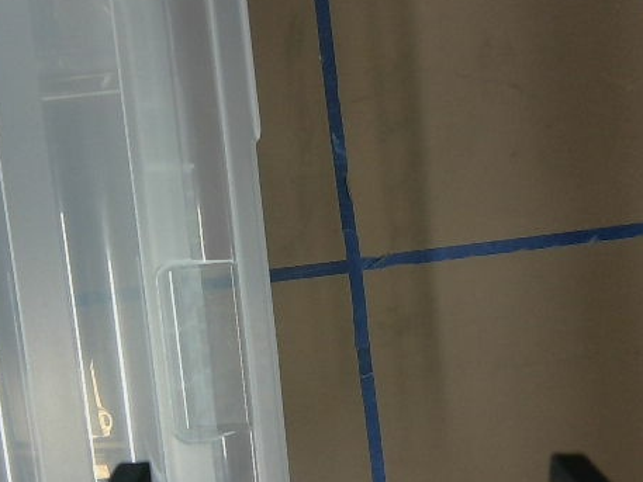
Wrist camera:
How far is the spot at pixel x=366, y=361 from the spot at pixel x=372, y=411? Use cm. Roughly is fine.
4 cm
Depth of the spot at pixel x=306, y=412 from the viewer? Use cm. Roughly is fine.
50 cm
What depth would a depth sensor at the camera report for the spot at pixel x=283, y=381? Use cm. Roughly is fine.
49 cm
